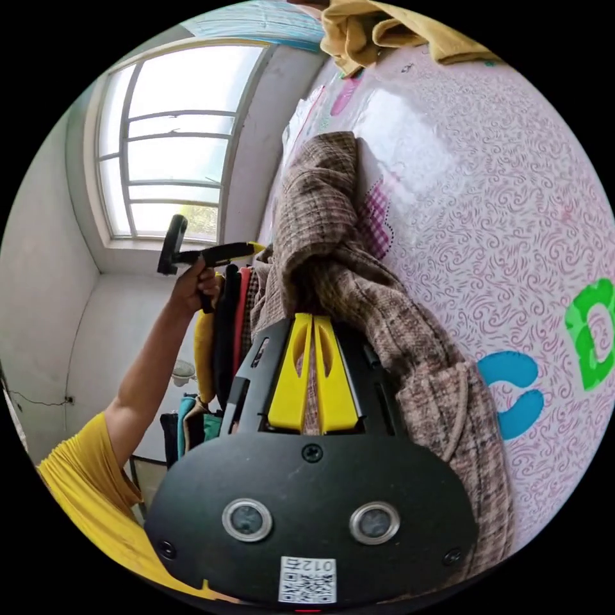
Prompt: Looking at this photo, what's the depth of the point at (350,448)?
Options: 4 centimetres | 7 centimetres
Response: 4 centimetres

Prompt: Depth reading at the point at (391,457)?
Options: 8 centimetres | 4 centimetres | 15 centimetres | 2 centimetres
Response: 4 centimetres

Prompt: How far from the camera would you say the point at (204,298) is?
Options: 3 centimetres | 32 centimetres | 7 centimetres | 15 centimetres
Response: 32 centimetres

Prompt: Taking 11 centimetres as the threshold, is the point at (380,443) beyond it from the camera?
Options: Yes | No
Response: No

Prompt: Distance of the point at (380,443) relative to the point at (350,448)? Answer in centimeters. No need to be exact.
Response: 1 centimetre

Prompt: How far does the point at (334,462) sit from the point at (204,298)?
Options: 307 centimetres | 151 centimetres | 74 centimetres | 36 centimetres
Response: 36 centimetres

Prompt: Camera-to-point at (313,446) range?
Options: 5 centimetres | 3 centimetres | 2 centimetres | 1 centimetre
Response: 5 centimetres

Prompt: What depth does the camera see the point at (263,445) at?
Options: 5 centimetres | 2 centimetres
Response: 5 centimetres

